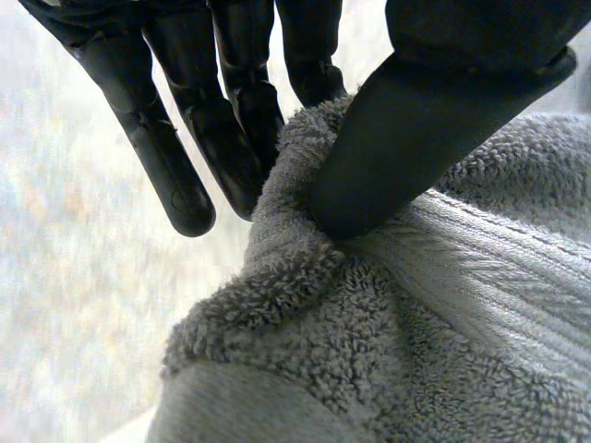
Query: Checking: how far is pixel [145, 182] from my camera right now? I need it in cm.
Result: 66.6 centimeters
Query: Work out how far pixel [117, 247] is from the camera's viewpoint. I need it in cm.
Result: 65.2 centimeters
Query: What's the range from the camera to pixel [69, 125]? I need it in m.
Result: 0.618 meters
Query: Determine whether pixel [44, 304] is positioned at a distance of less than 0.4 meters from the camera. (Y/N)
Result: N
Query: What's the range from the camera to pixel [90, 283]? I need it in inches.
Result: 25.1 inches
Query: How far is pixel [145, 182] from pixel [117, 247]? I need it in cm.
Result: 12.9 centimeters
